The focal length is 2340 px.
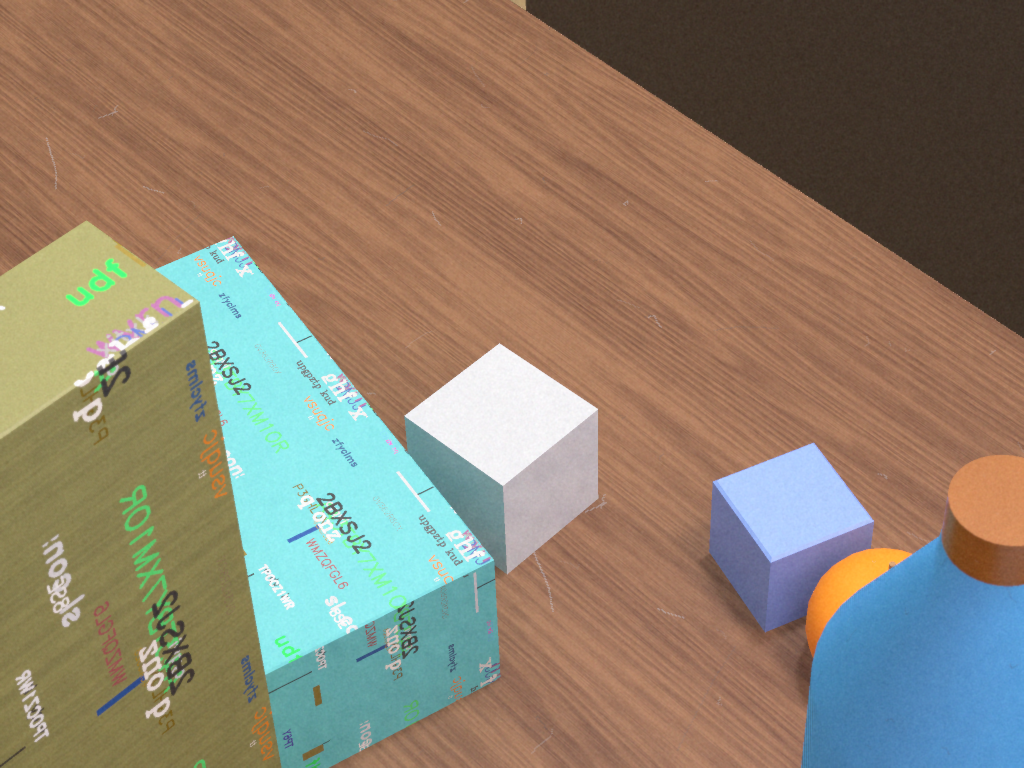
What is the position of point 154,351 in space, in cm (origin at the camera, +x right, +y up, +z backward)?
(-10.1, 0.9, -66.2)

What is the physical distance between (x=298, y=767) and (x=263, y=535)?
90mm

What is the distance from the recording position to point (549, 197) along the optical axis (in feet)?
3.709

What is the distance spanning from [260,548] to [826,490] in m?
0.227

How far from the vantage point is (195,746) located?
785 mm

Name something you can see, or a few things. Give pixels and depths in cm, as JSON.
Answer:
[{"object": "block", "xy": [784, 531], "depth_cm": 92.2}]

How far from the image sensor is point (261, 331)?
966 mm

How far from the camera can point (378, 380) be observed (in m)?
1.050

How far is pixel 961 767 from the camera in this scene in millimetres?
609

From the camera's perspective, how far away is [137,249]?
1113 mm

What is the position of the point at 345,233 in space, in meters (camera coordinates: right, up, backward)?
(-0.079, 0.072, -1.117)

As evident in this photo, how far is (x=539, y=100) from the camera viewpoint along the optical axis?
1.181 m

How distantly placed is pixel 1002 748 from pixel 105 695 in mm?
282

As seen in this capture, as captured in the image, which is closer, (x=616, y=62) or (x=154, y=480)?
(x=154, y=480)

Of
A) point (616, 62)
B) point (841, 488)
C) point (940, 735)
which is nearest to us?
point (940, 735)

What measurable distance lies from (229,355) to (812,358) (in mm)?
267

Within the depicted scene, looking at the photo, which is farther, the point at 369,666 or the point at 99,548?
the point at 369,666

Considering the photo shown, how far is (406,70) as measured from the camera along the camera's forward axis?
3.937ft
